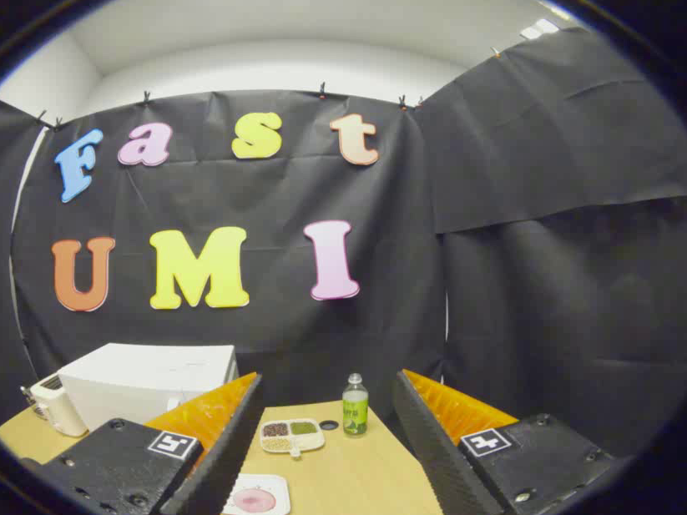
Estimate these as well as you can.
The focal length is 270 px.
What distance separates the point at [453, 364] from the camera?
About 92.2 cm from the camera.
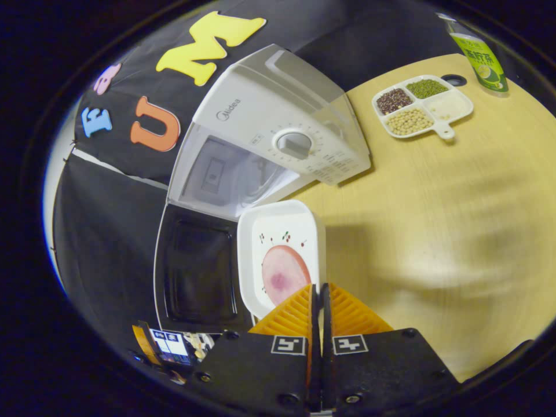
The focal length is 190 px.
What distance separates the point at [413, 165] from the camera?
About 19.2 cm from the camera.
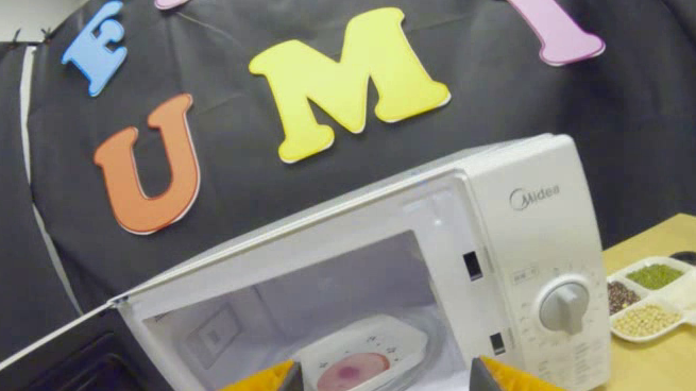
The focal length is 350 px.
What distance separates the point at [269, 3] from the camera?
About 60.8 cm from the camera.
